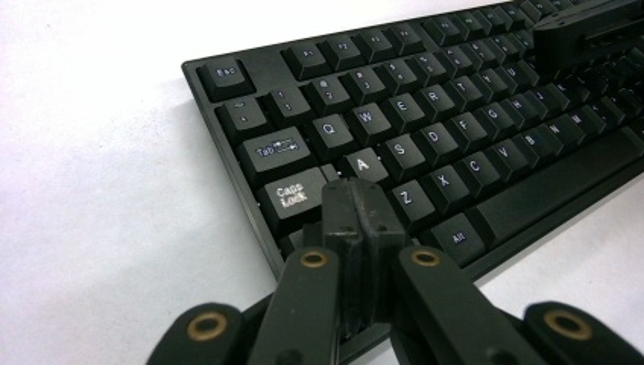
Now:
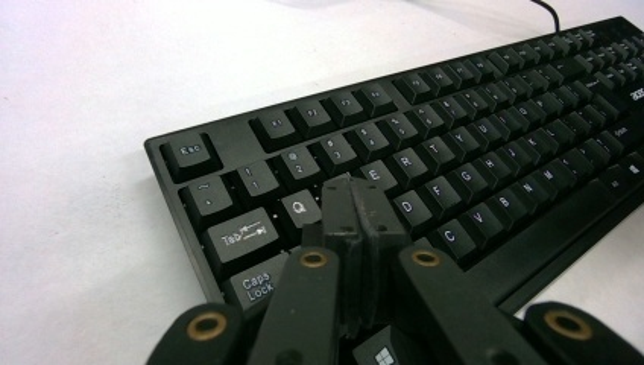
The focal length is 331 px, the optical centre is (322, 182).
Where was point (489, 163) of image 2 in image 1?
[517, 104]
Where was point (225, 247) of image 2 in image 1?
[260, 158]
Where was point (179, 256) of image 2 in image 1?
[214, 174]
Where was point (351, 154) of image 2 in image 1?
[380, 86]
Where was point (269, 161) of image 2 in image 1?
[301, 88]
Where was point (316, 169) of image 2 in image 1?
[346, 97]
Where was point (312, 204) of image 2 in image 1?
[342, 127]
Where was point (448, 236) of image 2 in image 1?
[474, 166]
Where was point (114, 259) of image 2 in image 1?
[154, 172]
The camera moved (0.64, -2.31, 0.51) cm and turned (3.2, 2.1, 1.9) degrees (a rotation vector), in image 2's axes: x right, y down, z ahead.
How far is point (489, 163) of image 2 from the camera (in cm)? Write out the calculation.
In image 1: (517, 104)
Lens distortion: small
With the camera's turn undone = (517, 104) rotated by (-3.2, -2.1, -1.9) degrees = (497, 119)
Disparity in y = 119 - 163 = -44 px
Pixels from centre = 119 - 182 = -63 px
Depth = (focal length · move down - pixels from centre · move ahead) / disparity = (331 · (-2.31) - (-63) · 0.51) / (-44) = (-764.61 - (-32.13)) / (-44) = -732.48 / (-44) = 16.6 cm
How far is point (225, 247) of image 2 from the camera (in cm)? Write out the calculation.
In image 1: (260, 158)
Lens distortion: small
With the camera's turn undone = (260, 158) rotated by (-3.2, -2.1, -1.9) degrees = (247, 179)
Disparity in y = 179 - 247 = -68 px
Pixels from centre = 179 - 182 = -3 px
Depth = (focal length · move down - pixels from centre · move ahead) / disparity = (331 · (-2.31) - (-3) · 0.51) / (-68) = (-764.61 - (-1.53)) / (-68) = -763.08 / (-68) = 11.2 cm
